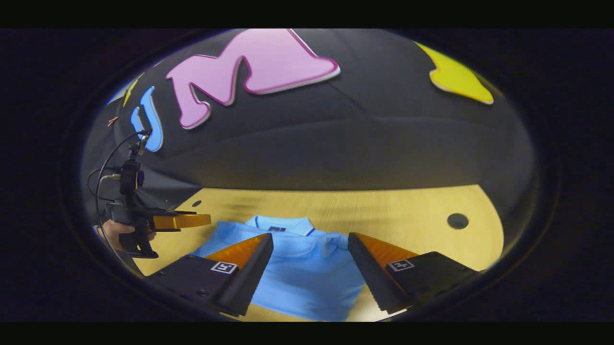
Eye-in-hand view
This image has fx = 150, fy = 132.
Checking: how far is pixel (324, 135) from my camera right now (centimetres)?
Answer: about 25.9 centimetres
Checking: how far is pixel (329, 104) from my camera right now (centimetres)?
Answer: about 20.5 centimetres
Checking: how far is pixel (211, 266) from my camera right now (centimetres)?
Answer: about 6.1 centimetres
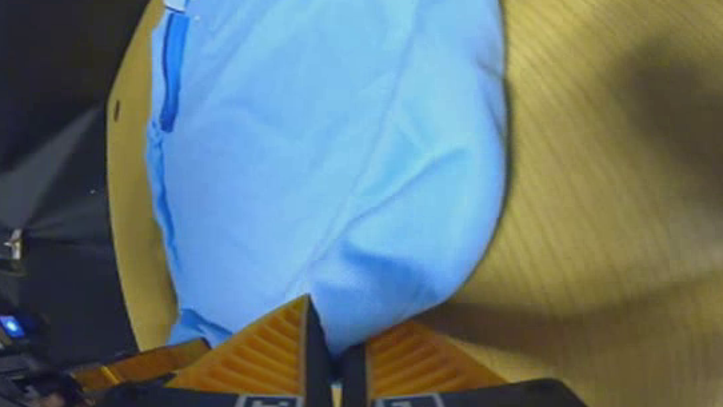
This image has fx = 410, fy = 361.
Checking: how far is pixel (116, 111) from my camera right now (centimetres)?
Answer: about 71.3 centimetres
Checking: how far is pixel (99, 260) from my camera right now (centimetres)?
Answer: about 91.3 centimetres
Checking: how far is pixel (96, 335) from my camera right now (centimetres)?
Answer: about 98.6 centimetres
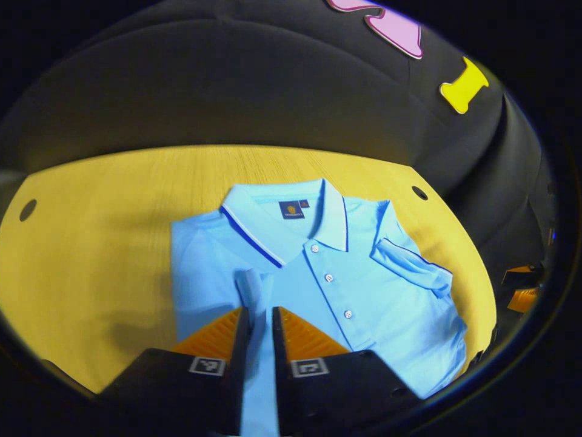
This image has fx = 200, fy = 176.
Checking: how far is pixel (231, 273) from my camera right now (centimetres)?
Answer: about 17.2 centimetres
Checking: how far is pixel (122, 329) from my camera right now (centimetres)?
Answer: about 9.5 centimetres
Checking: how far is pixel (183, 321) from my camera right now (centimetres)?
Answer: about 12.5 centimetres
